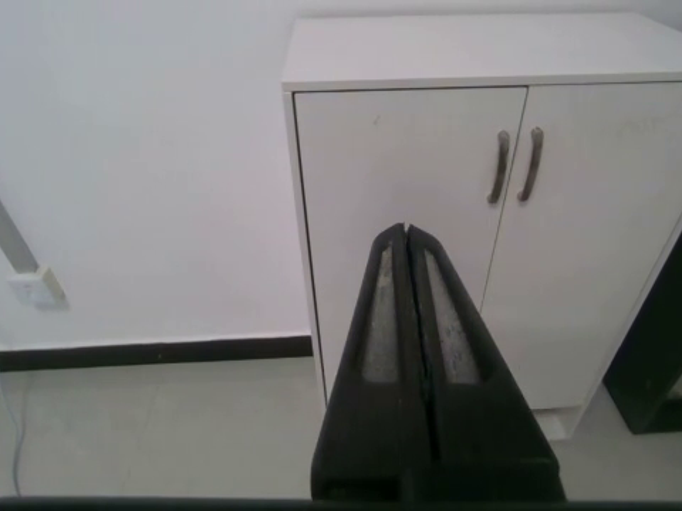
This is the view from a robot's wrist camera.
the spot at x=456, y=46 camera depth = 52.8 cm.
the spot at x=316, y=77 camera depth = 44.5 cm.
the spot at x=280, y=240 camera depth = 90.3 cm.
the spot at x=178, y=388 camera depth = 106.4 cm.
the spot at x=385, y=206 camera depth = 53.5 cm.
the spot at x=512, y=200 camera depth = 54.2 cm.
